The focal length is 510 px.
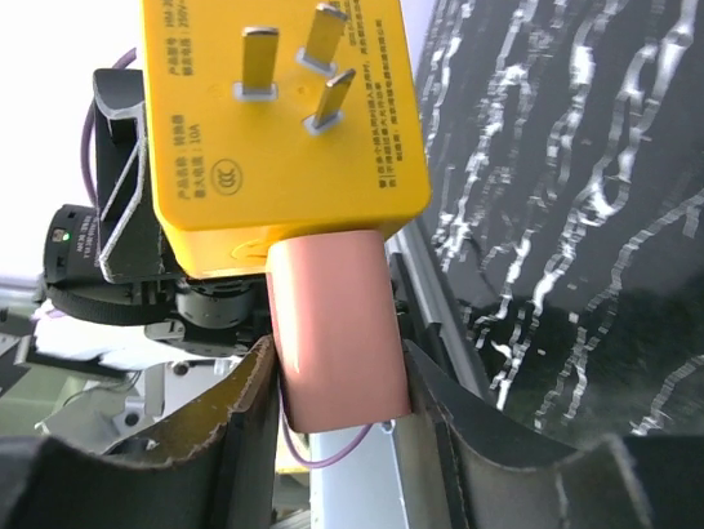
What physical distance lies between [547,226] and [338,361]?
0.639ft

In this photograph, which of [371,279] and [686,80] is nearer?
[371,279]

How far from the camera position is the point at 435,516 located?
0.262 ft

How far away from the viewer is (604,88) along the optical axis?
0.241 meters

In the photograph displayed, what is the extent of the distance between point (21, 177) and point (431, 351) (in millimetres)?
600

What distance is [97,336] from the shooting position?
422mm

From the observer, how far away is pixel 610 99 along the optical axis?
23.5cm

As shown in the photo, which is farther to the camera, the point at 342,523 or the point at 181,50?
the point at 342,523

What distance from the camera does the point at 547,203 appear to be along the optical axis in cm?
27.5

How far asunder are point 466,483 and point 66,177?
739mm

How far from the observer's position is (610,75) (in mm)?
238

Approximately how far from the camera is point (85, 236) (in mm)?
274

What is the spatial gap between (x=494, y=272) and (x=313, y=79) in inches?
9.44

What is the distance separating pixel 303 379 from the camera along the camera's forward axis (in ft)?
0.374

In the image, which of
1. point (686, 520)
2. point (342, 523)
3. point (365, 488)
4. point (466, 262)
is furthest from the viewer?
point (342, 523)

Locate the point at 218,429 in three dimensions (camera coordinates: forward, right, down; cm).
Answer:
(8.2, -2.2, 2.7)

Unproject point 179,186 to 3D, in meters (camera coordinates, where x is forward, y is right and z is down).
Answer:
(0.101, -0.034, -0.016)

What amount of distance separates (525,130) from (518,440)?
272mm

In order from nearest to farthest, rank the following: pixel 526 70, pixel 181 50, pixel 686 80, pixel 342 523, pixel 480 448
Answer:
pixel 480 448 < pixel 181 50 < pixel 686 80 < pixel 526 70 < pixel 342 523

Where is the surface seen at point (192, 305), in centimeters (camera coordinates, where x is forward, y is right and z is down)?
(29.8, -9.5, 2.4)

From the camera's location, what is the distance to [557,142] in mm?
273

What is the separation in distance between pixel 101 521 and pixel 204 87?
86mm

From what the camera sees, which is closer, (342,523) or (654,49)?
(654,49)
